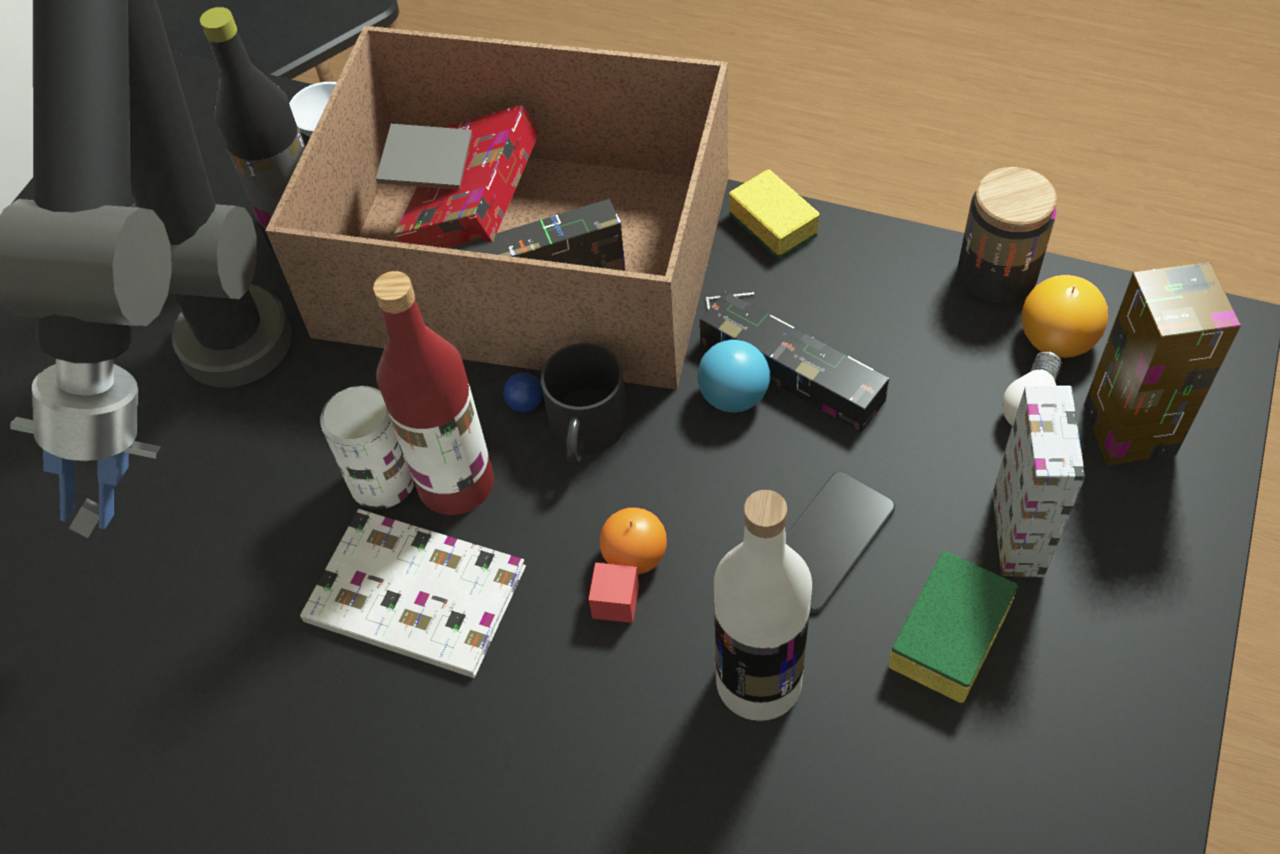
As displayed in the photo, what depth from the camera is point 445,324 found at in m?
1.382

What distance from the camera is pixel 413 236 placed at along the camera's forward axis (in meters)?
1.409

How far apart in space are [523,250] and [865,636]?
1.684 ft

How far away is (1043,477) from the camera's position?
1.108 metres

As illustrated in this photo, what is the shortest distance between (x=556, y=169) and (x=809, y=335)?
372mm

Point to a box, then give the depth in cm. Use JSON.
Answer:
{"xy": [799, 361], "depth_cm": 135.1}

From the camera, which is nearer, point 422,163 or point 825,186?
point 422,163

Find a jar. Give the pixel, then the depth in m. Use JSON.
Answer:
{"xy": [1006, 234], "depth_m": 1.341}

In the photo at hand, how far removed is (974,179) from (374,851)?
1.888m

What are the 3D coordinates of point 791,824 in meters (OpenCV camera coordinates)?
(0.127, 0.332, 1.135)

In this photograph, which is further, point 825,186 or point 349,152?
point 825,186

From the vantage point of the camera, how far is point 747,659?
1087 mm

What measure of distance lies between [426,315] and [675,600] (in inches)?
15.29

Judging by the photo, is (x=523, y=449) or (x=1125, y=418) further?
(x=523, y=449)

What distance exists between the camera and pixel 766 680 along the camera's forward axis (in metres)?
1.116

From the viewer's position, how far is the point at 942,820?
1.130 meters

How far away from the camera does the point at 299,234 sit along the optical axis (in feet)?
4.297

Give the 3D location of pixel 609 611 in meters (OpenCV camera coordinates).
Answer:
(-0.028, 0.168, 1.234)

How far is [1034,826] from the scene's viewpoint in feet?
3.684
